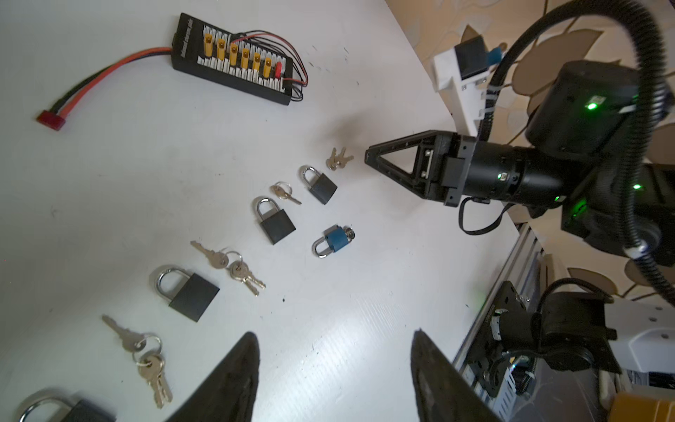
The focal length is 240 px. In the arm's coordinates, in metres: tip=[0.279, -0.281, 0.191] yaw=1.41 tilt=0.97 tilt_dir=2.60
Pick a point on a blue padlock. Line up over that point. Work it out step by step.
Blue padlock: pixel (338, 238)
Where the gripper would land: (249, 331)
Offset right in the picture ≈ 0.095 m
Offset up in the picture ≈ 0.101 m
Picture right, in the arm's axes = (cos(yaw), sin(yaw)) = (cos(1.41), sin(1.41)) = (0.160, 0.987)
Picture up, in the arm's axes = (-sin(yaw), cos(yaw)) = (-0.987, 0.160)
Move = offset right × picture right + offset up × picture up = 0.095 × (0.160, 0.987) + 0.101 × (-0.987, 0.160) = (-0.084, 0.110) m
New position = tip + move = (0.279, -0.281) + (-0.084, 0.110) = (0.195, -0.171) m
Length of the move = √((-0.084)² + 0.110²) = 0.138 m
Lined up before the move (within 0.02 m)? 0.138 ≥ 0.02, so no
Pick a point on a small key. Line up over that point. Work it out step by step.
Small key: pixel (151, 372)
Where the gripper would land: (249, 331)
Offset right in the picture ≈ -0.073 m
Offset up in the picture ≈ -0.028 m
Picture right, in the arm's axes = (cos(yaw), sin(yaw)) = (cos(1.41), sin(1.41)) = (0.160, 0.987)
Picture up, in the arm's axes = (-sin(yaw), cos(yaw)) = (-0.987, 0.160)
Move = offset right × picture right + offset up × picture up = -0.073 × (0.160, 0.987) + (-0.028) × (-0.987, 0.160) = (0.016, -0.077) m
New position = tip + move = (0.279, -0.281) + (0.016, -0.077) = (0.295, -0.358) m
Length of the move = √(0.016² + (-0.077)²) = 0.079 m
Lined up before the move (within 0.02 m)? 0.079 ≥ 0.02, so no
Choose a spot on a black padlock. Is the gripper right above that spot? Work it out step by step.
Black padlock: pixel (195, 295)
Where the gripper would land: (249, 331)
Offset right in the picture ≈ -0.053 m
Offset up in the picture ≈ 0.029 m
Picture right, in the arm's axes = (cos(yaw), sin(yaw)) = (cos(1.41), sin(1.41)) = (0.160, 0.987)
Picture up, in the arm's axes = (-sin(yaw), cos(yaw)) = (-0.987, 0.160)
Move = offset right × picture right + offset up × picture up = -0.053 × (0.160, 0.987) + 0.029 × (-0.987, 0.160) = (-0.037, -0.048) m
New position = tip + move = (0.279, -0.281) + (-0.037, -0.048) = (0.242, -0.329) m
Length of the move = √((-0.037)² + (-0.048)²) = 0.061 m
Lined up (within 0.02 m)? 0.061 ≥ 0.02, so no
